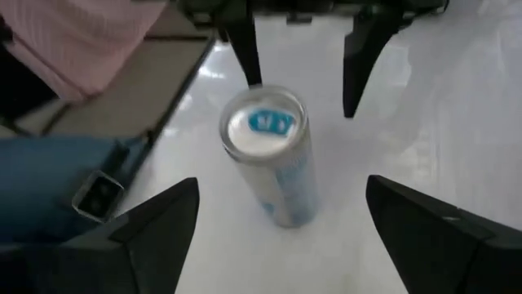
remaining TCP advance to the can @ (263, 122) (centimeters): 5.4
